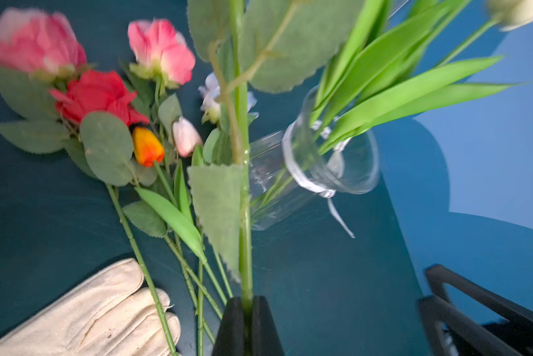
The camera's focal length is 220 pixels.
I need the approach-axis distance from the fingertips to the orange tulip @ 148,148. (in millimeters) approx. 160 millimeters
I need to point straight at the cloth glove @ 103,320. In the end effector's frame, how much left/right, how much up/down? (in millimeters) left by 140 millimeters, down by 118 millimeters
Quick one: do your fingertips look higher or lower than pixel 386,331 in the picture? higher
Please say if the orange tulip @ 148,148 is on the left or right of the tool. left
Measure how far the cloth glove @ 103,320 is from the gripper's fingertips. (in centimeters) approx. 19.4 centimeters
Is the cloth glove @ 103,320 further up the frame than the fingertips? no
